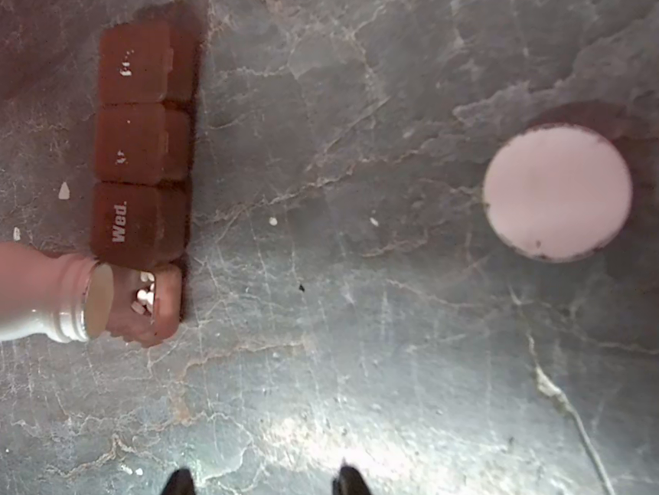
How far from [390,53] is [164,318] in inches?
4.76

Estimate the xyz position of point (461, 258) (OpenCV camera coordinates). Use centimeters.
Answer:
(3.7, 0.2, 15.8)

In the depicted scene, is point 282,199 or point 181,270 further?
point 181,270

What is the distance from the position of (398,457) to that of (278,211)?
0.275 feet

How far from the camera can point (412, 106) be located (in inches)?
6.33

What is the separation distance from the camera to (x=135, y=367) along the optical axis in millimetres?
224

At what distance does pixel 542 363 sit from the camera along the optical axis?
0.151m

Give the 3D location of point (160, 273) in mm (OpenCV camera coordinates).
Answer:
(-65, 9, 190)

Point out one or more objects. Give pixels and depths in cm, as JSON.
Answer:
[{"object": "cap", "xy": [558, 191], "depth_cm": 13.5}]

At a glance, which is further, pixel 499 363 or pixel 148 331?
pixel 148 331

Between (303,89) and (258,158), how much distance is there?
0.095 feet

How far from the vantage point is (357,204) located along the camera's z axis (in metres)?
0.171

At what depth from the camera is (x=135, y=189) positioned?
187mm

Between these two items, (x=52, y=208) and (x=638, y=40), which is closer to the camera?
(x=638, y=40)

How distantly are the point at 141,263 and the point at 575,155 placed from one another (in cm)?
14.3

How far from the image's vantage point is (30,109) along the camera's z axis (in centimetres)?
25.2

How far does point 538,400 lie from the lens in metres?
0.152

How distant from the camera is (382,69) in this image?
16.4 cm
